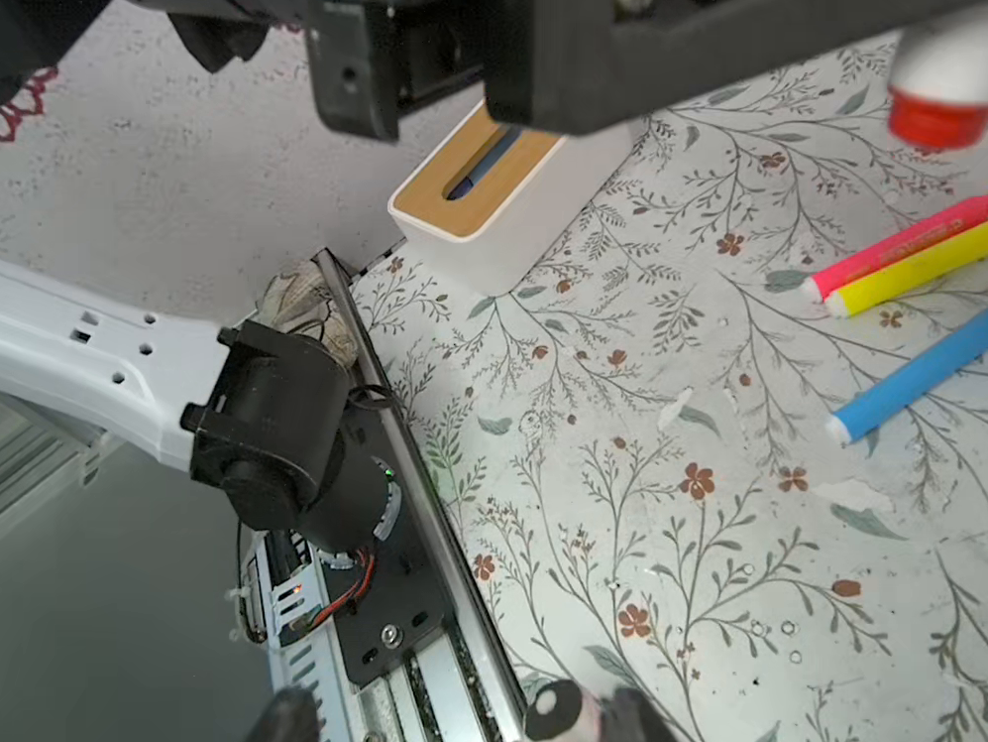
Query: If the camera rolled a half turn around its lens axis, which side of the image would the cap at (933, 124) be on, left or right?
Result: left
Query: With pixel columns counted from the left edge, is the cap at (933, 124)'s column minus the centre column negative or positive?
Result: positive
